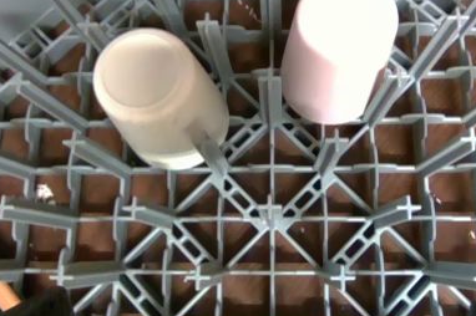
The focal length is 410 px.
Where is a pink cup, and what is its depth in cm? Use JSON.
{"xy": [335, 46], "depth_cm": 22.0}
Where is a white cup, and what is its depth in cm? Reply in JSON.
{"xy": [160, 97], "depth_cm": 21.8}
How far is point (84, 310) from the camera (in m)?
0.296
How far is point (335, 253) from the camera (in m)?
0.293
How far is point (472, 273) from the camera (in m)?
0.219
